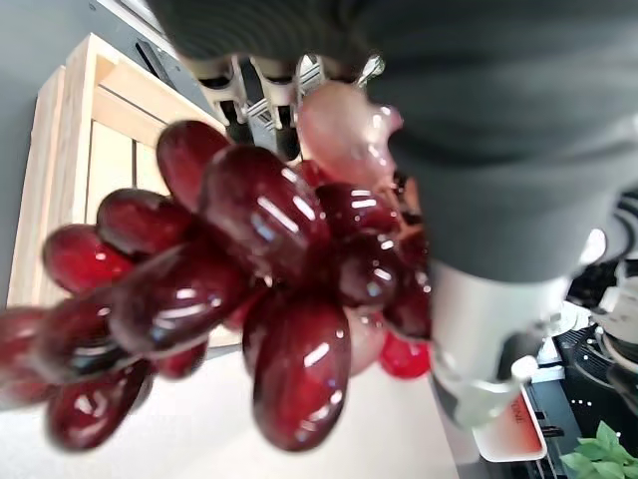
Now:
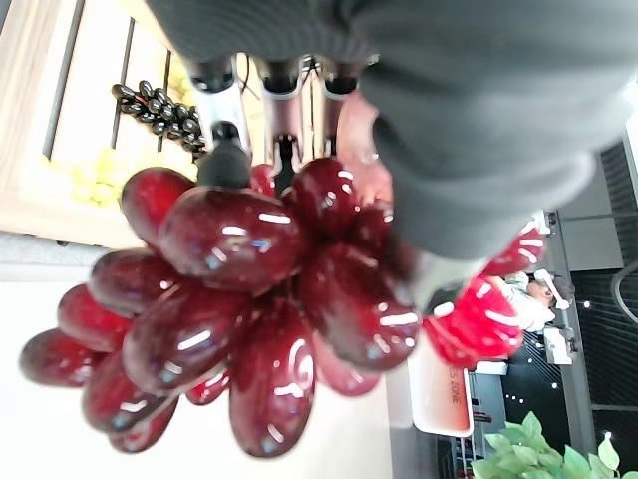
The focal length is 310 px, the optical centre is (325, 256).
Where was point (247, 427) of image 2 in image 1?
moved
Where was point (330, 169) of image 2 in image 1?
moved
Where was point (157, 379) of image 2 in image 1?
moved
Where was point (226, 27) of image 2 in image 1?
on the gripper
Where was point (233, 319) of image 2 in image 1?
moved
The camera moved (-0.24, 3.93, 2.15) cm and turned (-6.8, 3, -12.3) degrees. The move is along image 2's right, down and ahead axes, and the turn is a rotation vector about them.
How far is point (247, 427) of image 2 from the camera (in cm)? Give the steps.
Match in image 1: it moved, so can't triangulate
Depth ≈ 8.2 cm
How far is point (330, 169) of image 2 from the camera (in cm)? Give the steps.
Match in image 1: it moved, so can't triangulate
Depth ≈ 9.8 cm
